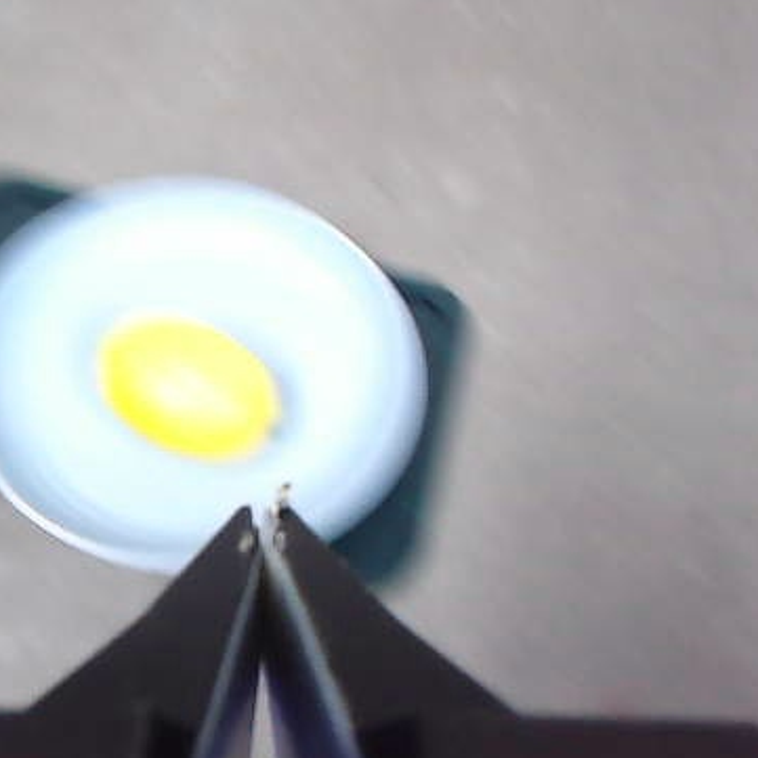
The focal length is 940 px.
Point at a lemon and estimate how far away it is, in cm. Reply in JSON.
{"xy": [190, 387], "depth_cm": 37.3}
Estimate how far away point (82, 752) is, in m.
0.055
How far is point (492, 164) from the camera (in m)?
0.530
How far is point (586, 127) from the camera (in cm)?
54.9
